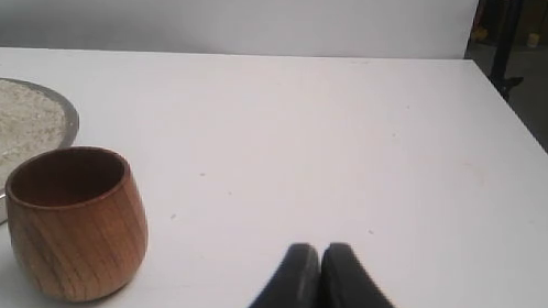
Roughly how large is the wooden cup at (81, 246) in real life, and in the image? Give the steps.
True span ≈ 9.4 cm
Endpoints: (62, 150), (92, 300)
Span in pixels = √((92 - 62)² + (300 - 150)²) = 153 px
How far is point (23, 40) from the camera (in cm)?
72.5
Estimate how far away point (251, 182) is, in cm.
45.9
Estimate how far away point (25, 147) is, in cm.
43.3
